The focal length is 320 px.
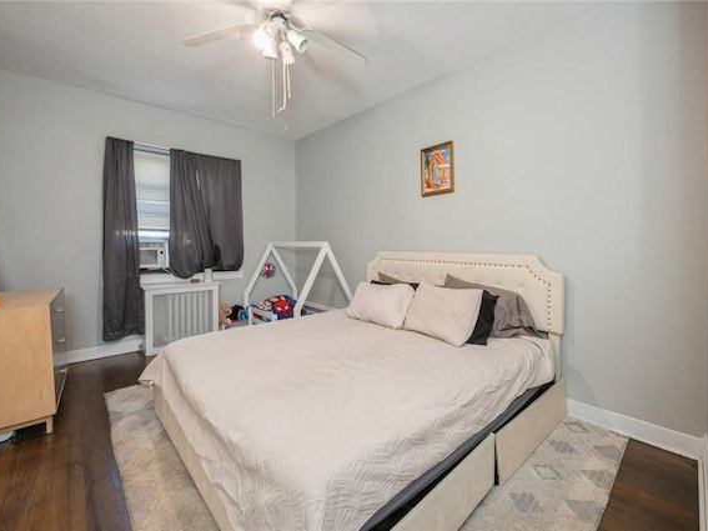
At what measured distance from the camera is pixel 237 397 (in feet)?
4.30

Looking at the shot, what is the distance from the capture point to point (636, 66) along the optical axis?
1798 millimetres

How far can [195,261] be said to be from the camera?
3759mm

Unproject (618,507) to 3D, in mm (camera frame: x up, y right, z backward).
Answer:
(-1063, 1164, -1381)

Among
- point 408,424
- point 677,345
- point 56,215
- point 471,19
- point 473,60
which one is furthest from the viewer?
point 56,215

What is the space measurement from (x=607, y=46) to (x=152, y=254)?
4306 mm

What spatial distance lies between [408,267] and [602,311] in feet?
4.82

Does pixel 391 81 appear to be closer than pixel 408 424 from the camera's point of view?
No

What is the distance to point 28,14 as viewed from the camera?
2.11 metres

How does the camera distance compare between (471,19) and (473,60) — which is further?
(473,60)

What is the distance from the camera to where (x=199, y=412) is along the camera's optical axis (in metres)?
1.37

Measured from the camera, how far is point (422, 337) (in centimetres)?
211

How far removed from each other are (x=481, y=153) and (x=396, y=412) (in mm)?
2111

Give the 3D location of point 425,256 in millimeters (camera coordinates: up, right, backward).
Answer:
(78, 639, -2860)

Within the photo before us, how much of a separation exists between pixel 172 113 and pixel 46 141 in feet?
3.71

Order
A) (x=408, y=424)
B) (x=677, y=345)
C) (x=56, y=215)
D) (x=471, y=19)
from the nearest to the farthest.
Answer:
(x=408, y=424)
(x=677, y=345)
(x=471, y=19)
(x=56, y=215)

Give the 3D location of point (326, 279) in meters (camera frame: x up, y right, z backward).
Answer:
(-0.17, -0.34, -4.13)

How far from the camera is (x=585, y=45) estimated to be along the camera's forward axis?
1972 mm

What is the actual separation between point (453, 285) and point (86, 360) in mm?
3553

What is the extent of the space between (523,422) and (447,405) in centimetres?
67

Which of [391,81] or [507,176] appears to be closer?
[507,176]

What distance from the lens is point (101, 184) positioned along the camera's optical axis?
3.26 m

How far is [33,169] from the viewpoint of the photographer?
296 cm
